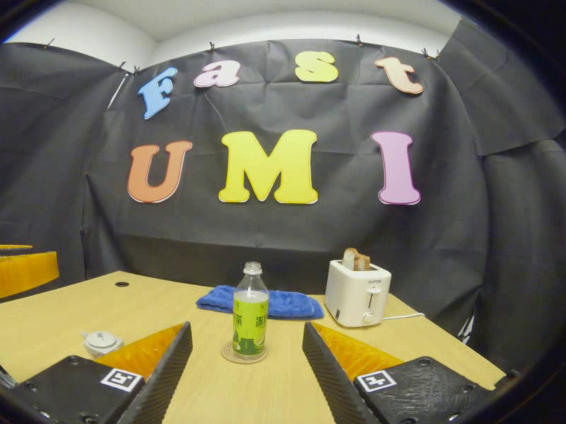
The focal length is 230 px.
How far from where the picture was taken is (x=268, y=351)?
1.252ft

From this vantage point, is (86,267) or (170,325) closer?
(170,325)

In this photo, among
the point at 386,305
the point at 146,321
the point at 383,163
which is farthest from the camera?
the point at 383,163

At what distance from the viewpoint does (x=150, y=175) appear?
854 millimetres

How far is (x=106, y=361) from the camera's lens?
0.200 feet

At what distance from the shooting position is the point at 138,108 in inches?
36.65

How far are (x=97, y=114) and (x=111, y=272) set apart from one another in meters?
1.027

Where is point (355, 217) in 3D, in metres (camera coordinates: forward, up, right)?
(0.735, -0.017, 0.247)

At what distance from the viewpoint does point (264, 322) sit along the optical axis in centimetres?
35.0

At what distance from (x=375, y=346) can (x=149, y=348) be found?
0.492m

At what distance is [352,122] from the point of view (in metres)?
0.790

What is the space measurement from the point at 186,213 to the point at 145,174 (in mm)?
319

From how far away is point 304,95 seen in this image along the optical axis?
2.736ft

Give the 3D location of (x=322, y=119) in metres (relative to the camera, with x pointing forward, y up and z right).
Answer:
(0.808, 0.411, 0.164)

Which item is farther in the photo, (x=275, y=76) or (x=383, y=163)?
(x=275, y=76)

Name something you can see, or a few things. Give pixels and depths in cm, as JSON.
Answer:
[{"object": "round coaster", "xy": [244, 359], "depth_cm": 33.4}, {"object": "teapot", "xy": [101, 341], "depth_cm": 19.8}, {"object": "bottle", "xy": [249, 310], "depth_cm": 33.1}]

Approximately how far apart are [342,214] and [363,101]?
55.7 centimetres

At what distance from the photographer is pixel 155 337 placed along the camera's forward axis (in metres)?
0.101
